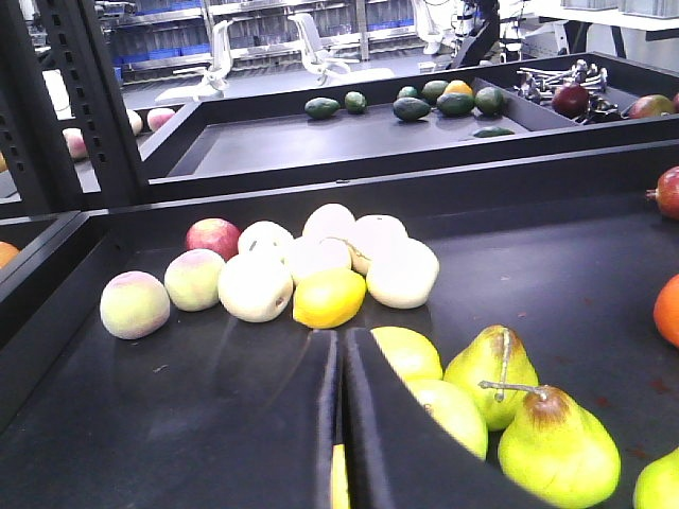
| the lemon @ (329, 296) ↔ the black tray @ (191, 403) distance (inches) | 6.9 |
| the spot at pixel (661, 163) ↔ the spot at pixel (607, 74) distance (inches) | 29.8 |
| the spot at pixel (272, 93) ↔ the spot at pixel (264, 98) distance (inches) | 1.0 |
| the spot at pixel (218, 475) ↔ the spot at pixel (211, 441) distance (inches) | 17.3 |
